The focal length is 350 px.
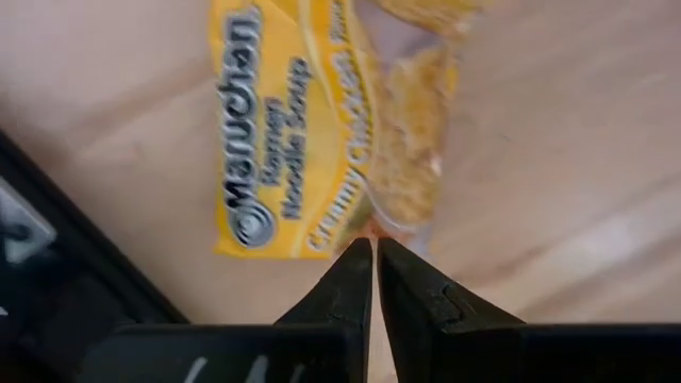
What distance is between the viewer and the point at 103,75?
5.93 inches

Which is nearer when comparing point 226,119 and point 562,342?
point 562,342

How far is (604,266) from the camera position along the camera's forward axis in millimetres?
256

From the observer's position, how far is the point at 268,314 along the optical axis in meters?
0.216

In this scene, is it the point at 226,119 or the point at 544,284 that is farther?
the point at 544,284

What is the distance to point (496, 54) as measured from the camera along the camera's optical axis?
0.179 m

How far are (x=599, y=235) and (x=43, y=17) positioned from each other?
0.337 meters

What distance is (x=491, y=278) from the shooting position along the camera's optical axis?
23.9 centimetres

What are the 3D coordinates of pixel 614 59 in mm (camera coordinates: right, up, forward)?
(153, 77, 192)

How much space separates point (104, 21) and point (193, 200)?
8.7cm

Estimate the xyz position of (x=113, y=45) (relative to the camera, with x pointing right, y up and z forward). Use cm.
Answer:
(-9.9, 6.5, 14.7)

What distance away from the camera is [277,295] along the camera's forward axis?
212 millimetres

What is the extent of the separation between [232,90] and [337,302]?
0.340ft

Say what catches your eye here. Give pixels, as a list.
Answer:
- yellow Maruchan packet (324, 127)

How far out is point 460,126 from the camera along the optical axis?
0.626ft

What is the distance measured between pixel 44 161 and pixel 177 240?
0.070 metres

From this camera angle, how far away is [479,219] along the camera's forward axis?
21.8 cm

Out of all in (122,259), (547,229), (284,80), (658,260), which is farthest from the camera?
(658,260)
